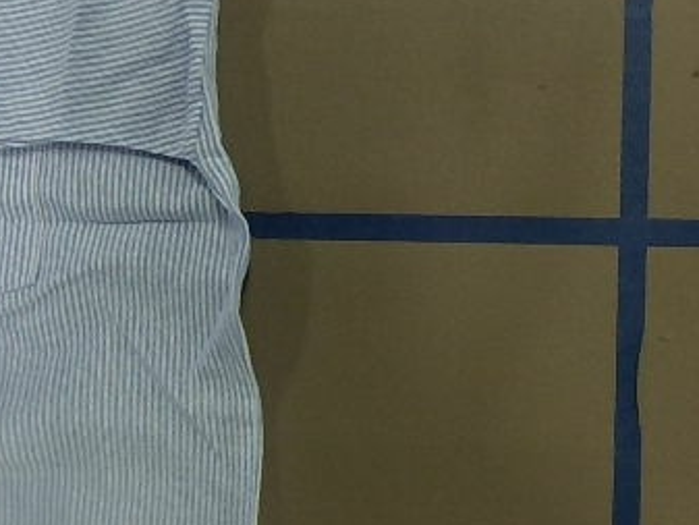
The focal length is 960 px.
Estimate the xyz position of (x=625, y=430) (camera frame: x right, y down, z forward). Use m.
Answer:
(0.099, 0.060, 0.343)

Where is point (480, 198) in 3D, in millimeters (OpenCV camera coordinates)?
(47, -23, 343)

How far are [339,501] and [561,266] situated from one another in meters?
0.117

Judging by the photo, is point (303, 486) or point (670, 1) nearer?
point (670, 1)

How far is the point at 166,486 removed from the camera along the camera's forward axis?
364 mm

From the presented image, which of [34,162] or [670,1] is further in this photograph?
[34,162]

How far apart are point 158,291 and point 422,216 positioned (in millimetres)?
100

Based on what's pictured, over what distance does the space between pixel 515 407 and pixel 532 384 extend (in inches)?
0.40

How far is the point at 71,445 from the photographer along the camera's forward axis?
0.362 metres

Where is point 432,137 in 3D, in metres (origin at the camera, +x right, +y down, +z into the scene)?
(0.030, -0.045, 0.344)

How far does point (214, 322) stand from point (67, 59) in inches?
4.28

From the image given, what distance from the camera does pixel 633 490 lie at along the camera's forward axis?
0.344 m

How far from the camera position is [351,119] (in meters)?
0.347

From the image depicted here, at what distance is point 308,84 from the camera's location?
34.8 centimetres

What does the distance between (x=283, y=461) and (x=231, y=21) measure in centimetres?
16.2

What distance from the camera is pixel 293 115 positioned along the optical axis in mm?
349

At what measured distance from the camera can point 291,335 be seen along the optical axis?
35.5 cm

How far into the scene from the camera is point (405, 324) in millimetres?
350

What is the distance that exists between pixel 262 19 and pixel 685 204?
0.547 ft

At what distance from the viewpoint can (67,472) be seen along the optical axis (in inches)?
14.36
